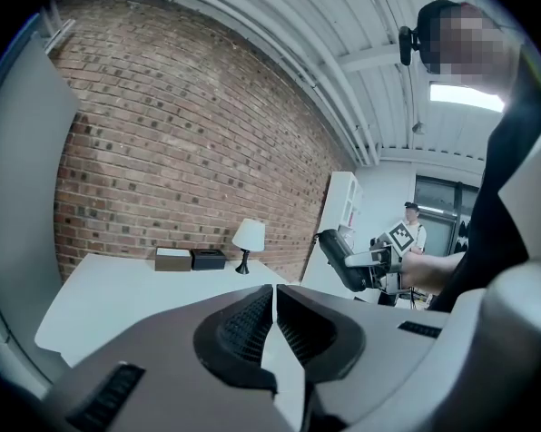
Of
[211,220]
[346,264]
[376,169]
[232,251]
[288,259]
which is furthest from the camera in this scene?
[376,169]

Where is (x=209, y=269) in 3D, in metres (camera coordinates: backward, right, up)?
(-0.794, -0.386, -0.336)

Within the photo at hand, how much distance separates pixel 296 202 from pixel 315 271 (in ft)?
3.102

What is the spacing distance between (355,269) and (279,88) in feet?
4.881

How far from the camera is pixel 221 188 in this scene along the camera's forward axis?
0.890 meters

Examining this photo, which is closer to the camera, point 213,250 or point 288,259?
point 213,250

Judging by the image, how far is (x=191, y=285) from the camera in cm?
59.9

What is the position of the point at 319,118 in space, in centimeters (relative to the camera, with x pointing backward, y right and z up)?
(-144.3, 61.6, 122.4)

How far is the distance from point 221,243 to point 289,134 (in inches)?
44.40

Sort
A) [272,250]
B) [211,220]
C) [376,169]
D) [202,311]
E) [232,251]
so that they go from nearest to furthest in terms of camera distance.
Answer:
1. [202,311]
2. [211,220]
3. [232,251]
4. [272,250]
5. [376,169]

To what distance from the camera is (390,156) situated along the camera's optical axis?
198.6 centimetres

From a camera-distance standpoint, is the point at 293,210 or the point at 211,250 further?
the point at 293,210

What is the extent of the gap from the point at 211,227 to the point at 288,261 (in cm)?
99.4

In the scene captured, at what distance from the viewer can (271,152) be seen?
1093 millimetres

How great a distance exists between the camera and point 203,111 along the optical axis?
68.7cm

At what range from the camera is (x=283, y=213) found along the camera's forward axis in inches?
52.21

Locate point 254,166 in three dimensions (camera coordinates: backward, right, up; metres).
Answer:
(-1.015, -0.123, 0.382)

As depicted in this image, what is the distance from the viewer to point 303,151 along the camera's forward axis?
4.409 ft

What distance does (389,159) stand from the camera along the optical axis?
1.995 metres

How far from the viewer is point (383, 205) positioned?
2.020 m

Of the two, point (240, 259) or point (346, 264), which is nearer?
point (346, 264)

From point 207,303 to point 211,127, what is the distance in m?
0.978

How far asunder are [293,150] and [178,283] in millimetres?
1379
